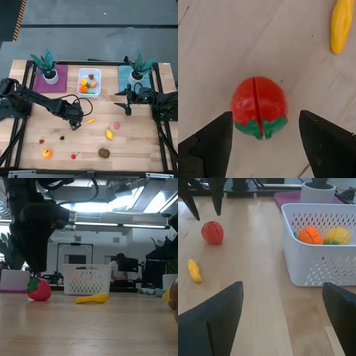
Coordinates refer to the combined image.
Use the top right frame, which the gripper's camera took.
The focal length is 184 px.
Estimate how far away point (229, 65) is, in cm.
15.2
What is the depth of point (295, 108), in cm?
15.5
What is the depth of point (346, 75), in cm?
15.5
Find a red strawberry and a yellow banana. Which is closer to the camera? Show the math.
Red strawberry: pixel (259, 107), depth ~ 11.9 cm
Yellow banana: pixel (343, 16), depth ~ 14.5 cm
Compare the depths: 11.9 < 14.5
Closer to the camera: red strawberry
